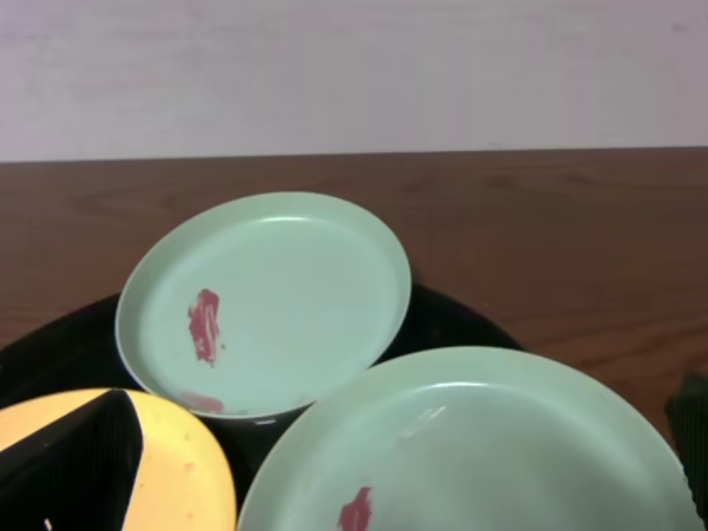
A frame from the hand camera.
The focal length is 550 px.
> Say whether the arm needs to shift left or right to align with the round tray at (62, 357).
Left
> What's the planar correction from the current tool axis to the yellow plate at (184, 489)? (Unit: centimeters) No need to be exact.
10 cm left, 14 cm down
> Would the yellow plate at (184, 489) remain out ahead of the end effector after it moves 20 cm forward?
No
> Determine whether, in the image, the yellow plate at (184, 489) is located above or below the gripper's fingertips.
Below
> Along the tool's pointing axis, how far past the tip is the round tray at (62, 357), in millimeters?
195 mm
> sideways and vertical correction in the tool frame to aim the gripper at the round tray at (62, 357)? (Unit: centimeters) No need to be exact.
20 cm left, 14 cm down
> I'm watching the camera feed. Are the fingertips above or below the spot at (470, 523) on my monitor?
Above
